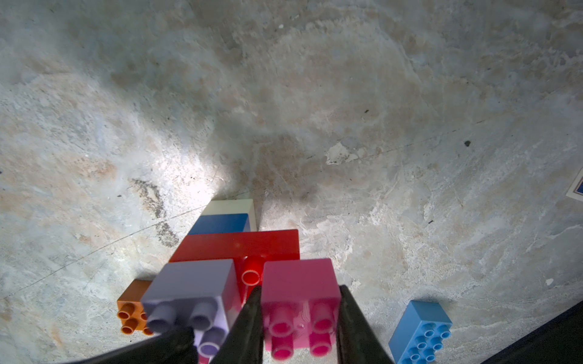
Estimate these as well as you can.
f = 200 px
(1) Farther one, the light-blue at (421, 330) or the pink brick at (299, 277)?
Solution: That's the light-blue.
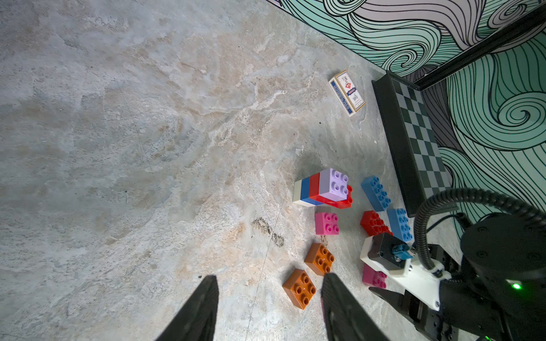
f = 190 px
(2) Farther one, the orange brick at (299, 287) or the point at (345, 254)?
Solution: That's the point at (345, 254).
